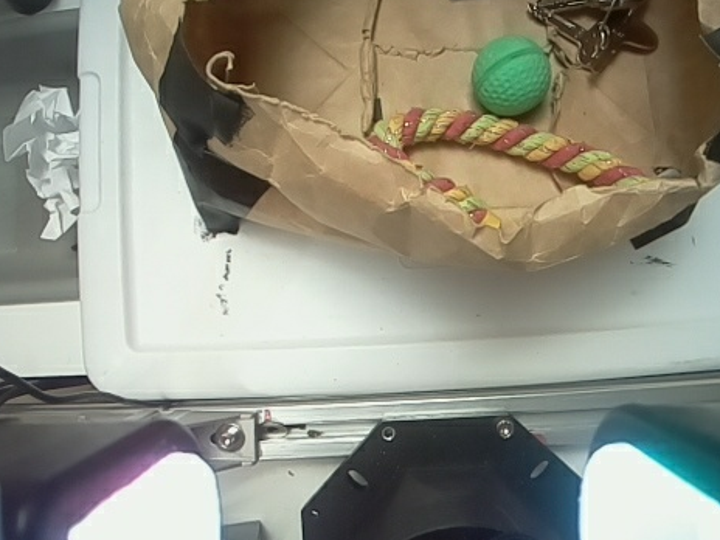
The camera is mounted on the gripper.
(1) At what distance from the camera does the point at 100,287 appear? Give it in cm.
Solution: Around 28.9 cm.
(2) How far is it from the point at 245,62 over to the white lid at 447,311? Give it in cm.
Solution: 18.0 cm
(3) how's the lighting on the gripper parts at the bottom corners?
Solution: very bright, blown out glare
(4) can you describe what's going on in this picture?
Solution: a crumpled brown paper bag or box with black tape on it sits on a white plastic surface, with a green ball, a multicoloured twisted rope and some metal items inside. crumpled white paper lies off to the left. parts of the gripper and a metal rail show along the bottom.
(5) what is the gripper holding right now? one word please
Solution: nothing
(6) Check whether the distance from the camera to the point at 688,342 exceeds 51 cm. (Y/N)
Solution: N.
